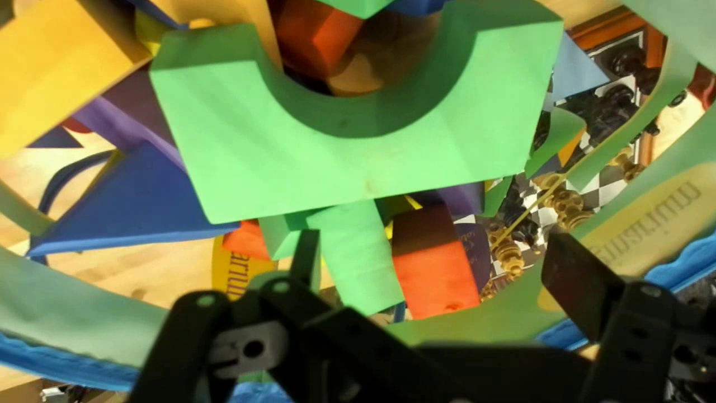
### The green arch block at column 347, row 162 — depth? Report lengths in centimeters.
approx. 17.8cm

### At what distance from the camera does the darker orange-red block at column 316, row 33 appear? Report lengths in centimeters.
approx. 16.9cm

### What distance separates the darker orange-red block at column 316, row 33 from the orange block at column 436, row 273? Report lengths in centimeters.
approx. 12.7cm

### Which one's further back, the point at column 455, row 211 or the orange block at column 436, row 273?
the point at column 455, row 211

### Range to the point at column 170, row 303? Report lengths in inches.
approx. 23.6in

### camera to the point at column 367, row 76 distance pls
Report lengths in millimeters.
approx. 215mm

